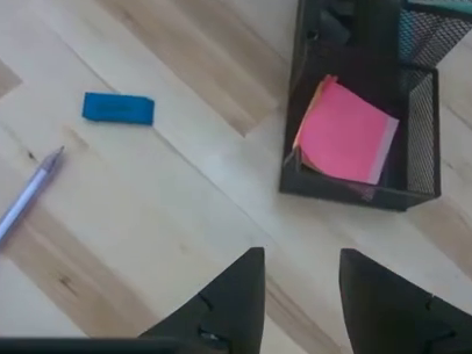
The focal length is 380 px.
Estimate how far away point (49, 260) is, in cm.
25.5
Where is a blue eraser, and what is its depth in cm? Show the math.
Position in the image: (107, 107)
Opposite edges: (84, 106), (154, 111)
Size in the image = √((154 − 84)² + (111 − 106)²) = 70 px
Actual size ≈ 5.0 cm
Distance from the camera = focal length × actual size ÷ size in the image = 380 × 5.0 ÷ 70 = 27.1 cm
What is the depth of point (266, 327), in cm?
26.8
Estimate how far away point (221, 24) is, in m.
0.32
